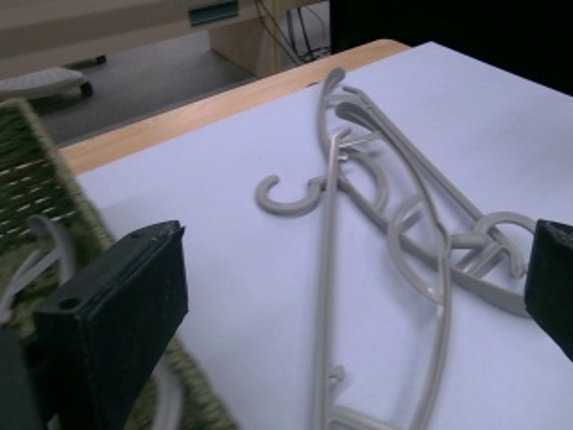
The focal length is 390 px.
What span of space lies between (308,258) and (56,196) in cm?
22.4

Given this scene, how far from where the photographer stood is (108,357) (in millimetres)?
65

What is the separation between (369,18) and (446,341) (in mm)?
1262

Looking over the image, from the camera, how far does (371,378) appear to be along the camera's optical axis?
25.8 centimetres

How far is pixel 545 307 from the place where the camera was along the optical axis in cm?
8.5

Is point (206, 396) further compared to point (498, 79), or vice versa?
point (498, 79)

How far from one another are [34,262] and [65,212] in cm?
5.4

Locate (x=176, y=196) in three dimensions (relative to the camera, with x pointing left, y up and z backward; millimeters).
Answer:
(108, 19, -394)

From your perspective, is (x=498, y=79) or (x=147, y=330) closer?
(x=147, y=330)

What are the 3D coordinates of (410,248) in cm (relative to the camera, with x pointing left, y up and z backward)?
(-10.9, -2.9, -33.2)

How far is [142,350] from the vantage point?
7.6 cm

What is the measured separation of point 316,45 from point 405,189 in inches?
69.58

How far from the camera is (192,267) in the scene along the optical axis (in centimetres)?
33.1

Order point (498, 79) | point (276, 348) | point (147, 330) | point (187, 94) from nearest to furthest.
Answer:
1. point (147, 330)
2. point (276, 348)
3. point (498, 79)
4. point (187, 94)

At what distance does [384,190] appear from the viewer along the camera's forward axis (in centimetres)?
38.5

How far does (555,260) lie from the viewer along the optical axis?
0.261 ft

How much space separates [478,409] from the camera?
9.50 inches

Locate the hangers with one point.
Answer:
(384, 215)
